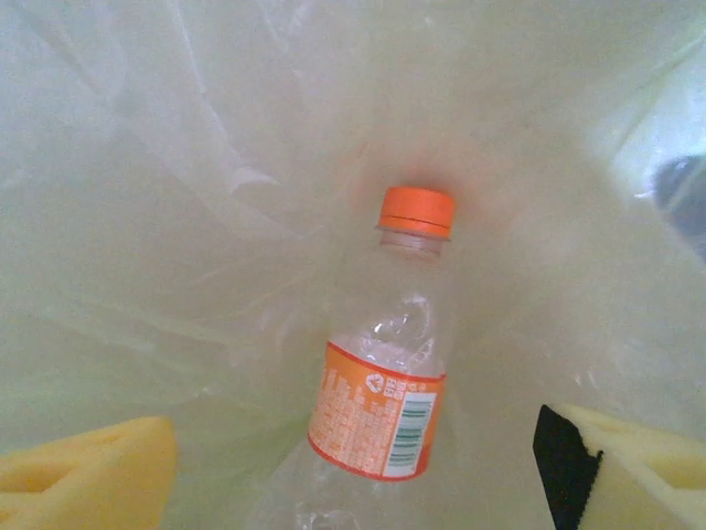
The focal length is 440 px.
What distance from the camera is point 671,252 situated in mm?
117

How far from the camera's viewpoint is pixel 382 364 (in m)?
0.154

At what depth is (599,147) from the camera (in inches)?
4.56

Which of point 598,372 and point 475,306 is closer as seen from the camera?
point 598,372

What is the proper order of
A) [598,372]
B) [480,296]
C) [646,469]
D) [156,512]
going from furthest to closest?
[480,296] → [598,372] → [156,512] → [646,469]

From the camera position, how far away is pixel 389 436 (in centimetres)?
15.4

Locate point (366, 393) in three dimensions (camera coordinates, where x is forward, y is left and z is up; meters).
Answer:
(0.155, -0.007, -0.046)

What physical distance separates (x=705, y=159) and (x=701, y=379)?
0.064 m

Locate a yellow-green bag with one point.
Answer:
(166, 166)

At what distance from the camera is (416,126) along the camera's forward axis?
0.141 meters

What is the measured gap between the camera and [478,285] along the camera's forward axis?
0.583 feet

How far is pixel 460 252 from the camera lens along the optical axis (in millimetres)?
175

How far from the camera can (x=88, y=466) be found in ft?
0.225

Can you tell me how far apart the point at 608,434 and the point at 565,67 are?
0.084m

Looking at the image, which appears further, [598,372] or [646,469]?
[598,372]

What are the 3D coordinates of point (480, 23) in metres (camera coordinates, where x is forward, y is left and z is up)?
(0.113, -0.035, 0.063)
